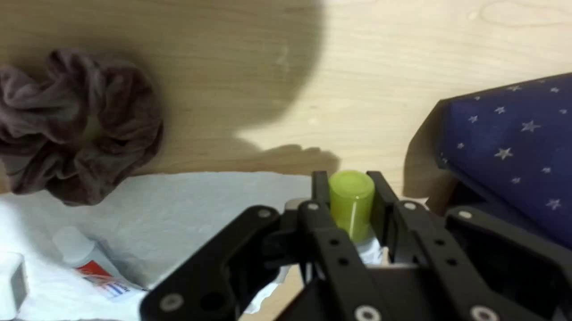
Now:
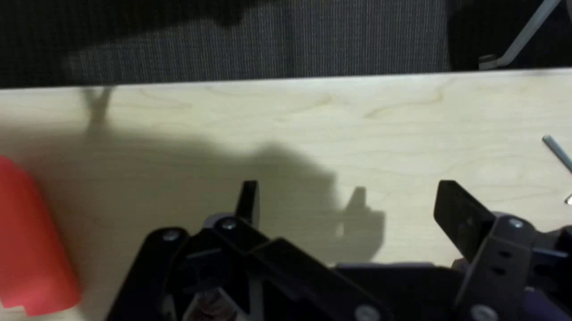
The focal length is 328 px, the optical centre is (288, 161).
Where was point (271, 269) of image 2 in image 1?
on the gripper
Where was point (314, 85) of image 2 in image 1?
out of view
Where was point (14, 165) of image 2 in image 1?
out of view
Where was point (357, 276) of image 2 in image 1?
on the gripper
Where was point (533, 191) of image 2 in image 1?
[559, 17]
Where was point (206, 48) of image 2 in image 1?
out of view
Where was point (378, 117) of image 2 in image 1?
out of view
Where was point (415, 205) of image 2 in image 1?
[416, 17]
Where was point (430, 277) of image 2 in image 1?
on the gripper
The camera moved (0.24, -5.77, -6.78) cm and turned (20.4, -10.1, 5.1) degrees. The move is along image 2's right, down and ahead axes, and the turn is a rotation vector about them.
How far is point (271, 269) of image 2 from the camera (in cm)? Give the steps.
Match in image 1: it moves with the camera, so can't triangulate
Depth by eye ~ 8.6 cm
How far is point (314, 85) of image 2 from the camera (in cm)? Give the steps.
Match in image 1: out of view, so can't triangulate
Depth by eye ~ 23.5 cm
